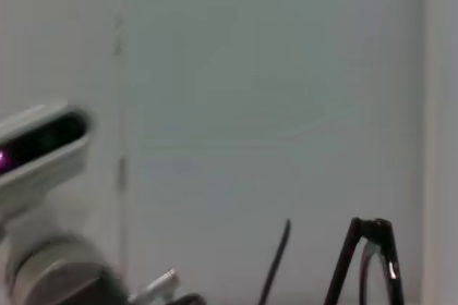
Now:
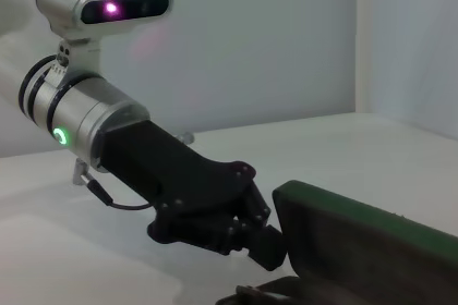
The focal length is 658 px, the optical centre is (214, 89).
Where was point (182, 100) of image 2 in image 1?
[222, 291]
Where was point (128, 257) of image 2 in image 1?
out of view
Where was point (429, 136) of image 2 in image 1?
out of view
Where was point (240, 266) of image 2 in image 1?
out of view
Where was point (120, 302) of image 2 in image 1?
out of view
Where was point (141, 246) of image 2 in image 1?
out of view
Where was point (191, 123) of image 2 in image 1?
out of view
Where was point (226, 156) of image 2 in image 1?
out of view
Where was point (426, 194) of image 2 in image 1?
out of view
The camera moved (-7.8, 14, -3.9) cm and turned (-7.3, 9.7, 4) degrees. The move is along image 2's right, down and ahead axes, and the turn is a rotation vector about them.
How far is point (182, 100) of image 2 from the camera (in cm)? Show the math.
Match in image 1: (222, 291)
Lens distortion: small
With the camera's turn undone = (222, 291) rotated by (7.3, -9.7, -4) degrees = (122, 207)
Parallax in y = 207 − 100 = 107 px
Pixels from centre = 207 − 89 = 118 px
Depth = (focal length × move down − pixels from centre × move ahead) / parallax = (658 × 14 − 118 × (-3.9)) / 107 = (9212 − (-460.2)) / 107 = 9672.2 / 107 = 90.4 cm
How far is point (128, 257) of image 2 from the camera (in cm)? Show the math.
Match in image 1: out of view, so can't triangulate
Estimated depth ≈ 52.7 cm
